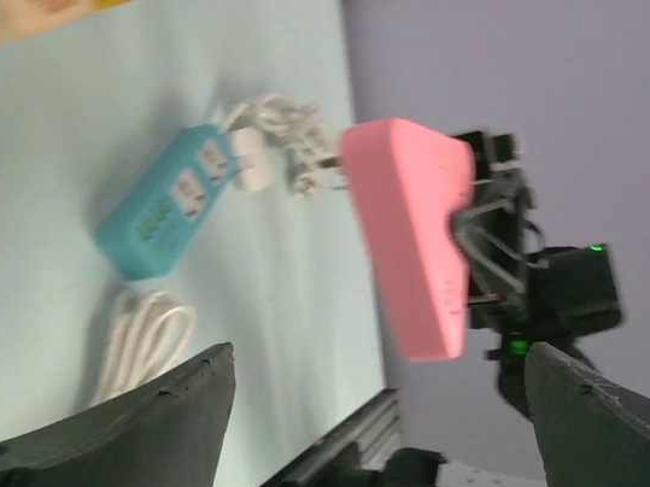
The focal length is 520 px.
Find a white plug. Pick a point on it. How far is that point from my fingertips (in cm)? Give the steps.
Where the fingertips would meet: at (379, 356), depth ~ 14.9 cm
White plug: at (255, 171), depth ~ 54.5 cm
Forward = object depth - fingertip depth = 54.5 - 14.9 = 39.6 cm
Right of the fingertips ~ -13.5 cm
Down from the fingertips ~ -14.3 cm
Distance = sqrt(forward**2 + right**2 + down**2) = sqrt(39.6**2 + (-13.5)**2 + (-14.3)**2) = 44.2 cm
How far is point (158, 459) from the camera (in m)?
0.097
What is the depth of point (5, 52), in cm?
31.7
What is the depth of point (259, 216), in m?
0.578
